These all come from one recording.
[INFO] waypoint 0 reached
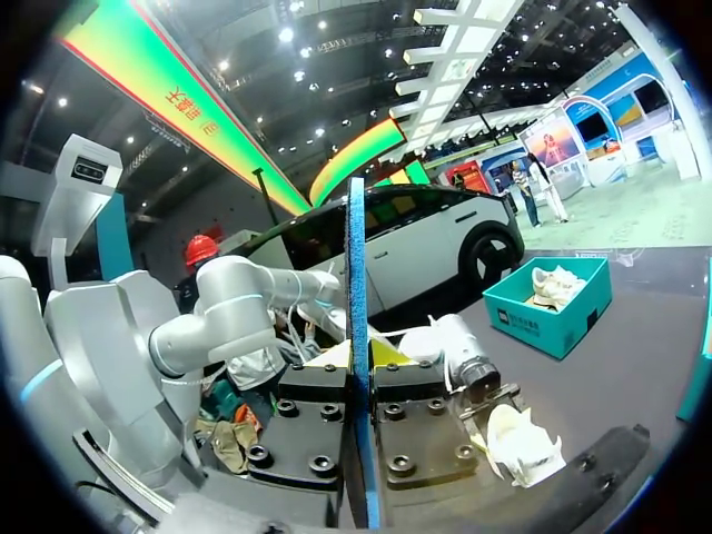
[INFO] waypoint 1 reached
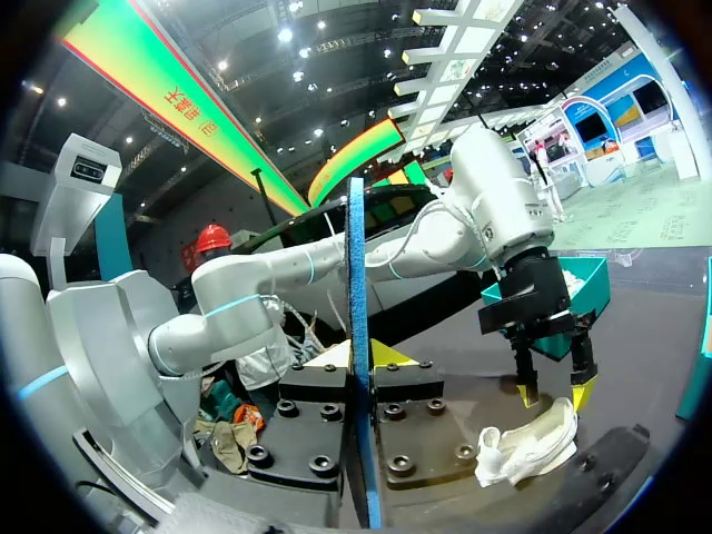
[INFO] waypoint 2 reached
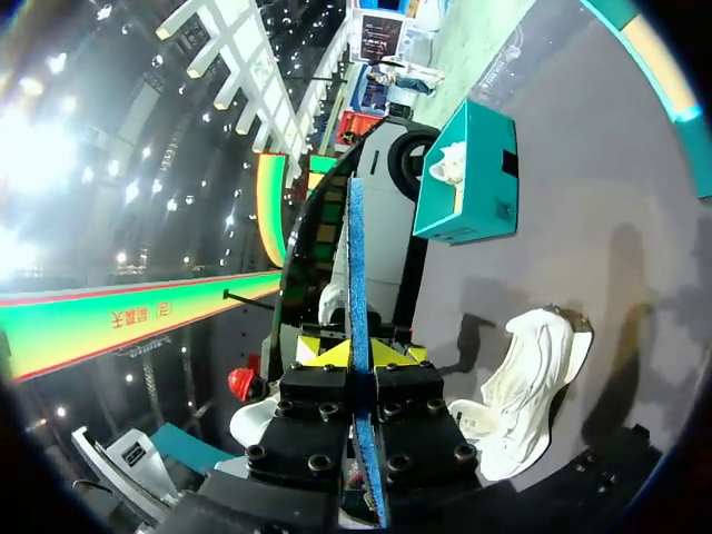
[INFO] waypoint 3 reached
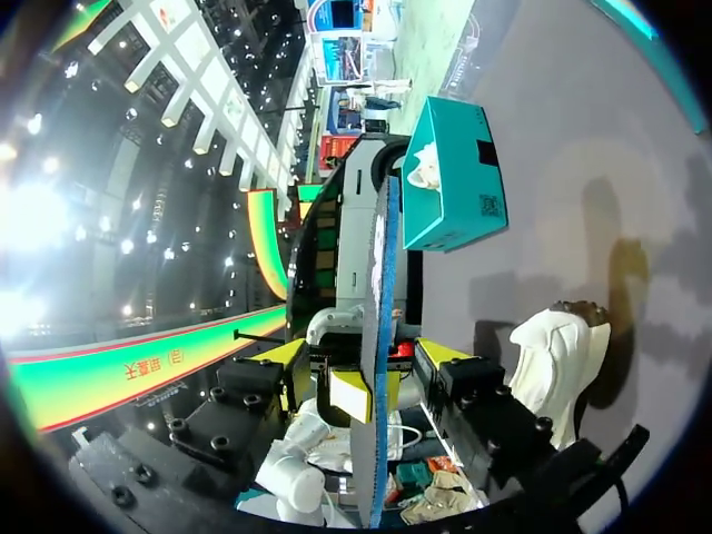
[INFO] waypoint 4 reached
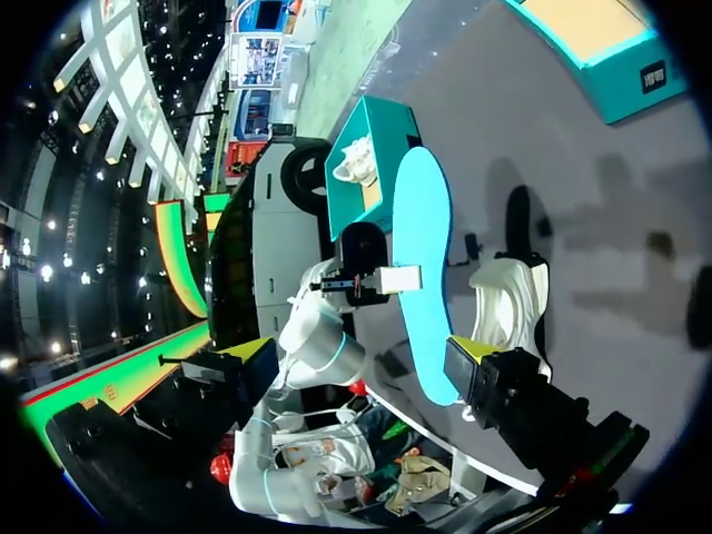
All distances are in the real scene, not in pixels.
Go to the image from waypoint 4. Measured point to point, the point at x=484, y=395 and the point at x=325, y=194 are 3.0 m apart.
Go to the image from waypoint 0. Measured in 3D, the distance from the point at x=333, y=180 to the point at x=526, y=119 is 7.9 m.
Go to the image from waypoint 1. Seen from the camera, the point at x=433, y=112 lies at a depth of 6.6 m.
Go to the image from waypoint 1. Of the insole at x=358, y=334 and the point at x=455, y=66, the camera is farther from the point at x=455, y=66.
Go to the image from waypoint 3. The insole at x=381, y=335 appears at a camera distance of 0.1 m.
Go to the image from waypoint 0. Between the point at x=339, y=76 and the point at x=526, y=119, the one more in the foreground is the point at x=339, y=76.
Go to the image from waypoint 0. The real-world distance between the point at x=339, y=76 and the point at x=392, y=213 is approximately 4.6 m.
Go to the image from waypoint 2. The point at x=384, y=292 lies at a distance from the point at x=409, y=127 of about 2.2 m.
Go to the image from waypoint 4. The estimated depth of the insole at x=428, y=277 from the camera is 0.2 m.
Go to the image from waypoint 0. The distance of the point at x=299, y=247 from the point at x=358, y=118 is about 5.6 m.
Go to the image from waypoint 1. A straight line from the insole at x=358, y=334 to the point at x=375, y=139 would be 7.3 m long.
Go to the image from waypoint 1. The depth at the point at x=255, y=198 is 6.3 m.
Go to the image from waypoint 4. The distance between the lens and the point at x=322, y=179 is 3.0 m.
